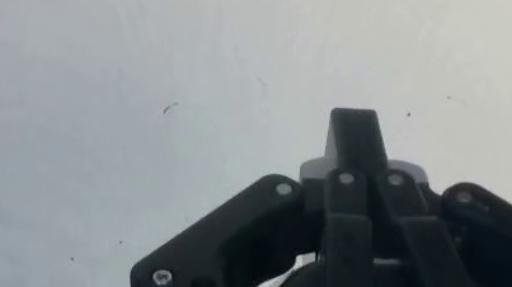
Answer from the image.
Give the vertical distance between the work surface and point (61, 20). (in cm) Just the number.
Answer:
0.0
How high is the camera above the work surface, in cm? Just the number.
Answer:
52.8
